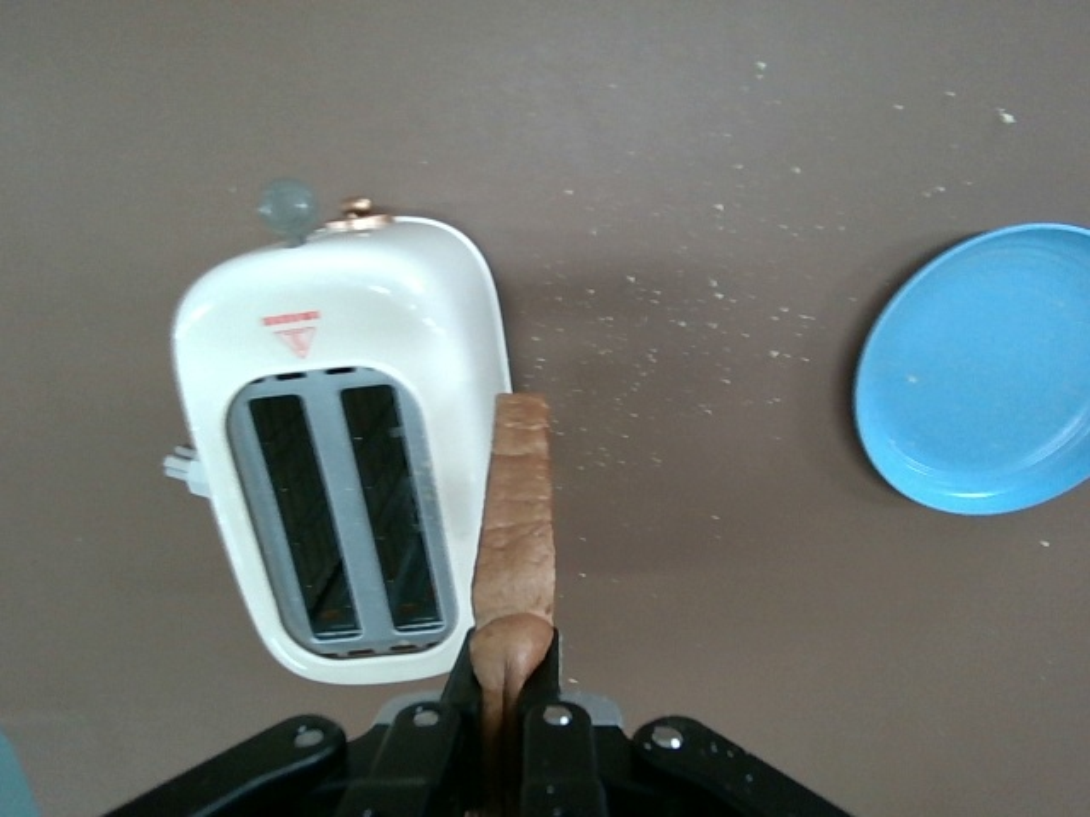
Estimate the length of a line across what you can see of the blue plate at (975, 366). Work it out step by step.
Actual size ≈ 18.8 cm
Edges: (972, 240), (972, 513)
Apparent size = 513 − 240 = 273 px
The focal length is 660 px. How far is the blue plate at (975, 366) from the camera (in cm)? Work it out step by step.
Distance from the camera = focal length × actual size / apparent size = 660 × 18.8 / 273 = 45.5 cm
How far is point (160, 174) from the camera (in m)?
0.401
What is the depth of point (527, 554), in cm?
16.6
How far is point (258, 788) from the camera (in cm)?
9.7
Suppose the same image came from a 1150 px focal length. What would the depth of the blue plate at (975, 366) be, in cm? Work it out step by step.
Distance from the camera = focal length × actual size / apparent size = 1150 × 18.8 / 273 = 79.2 cm
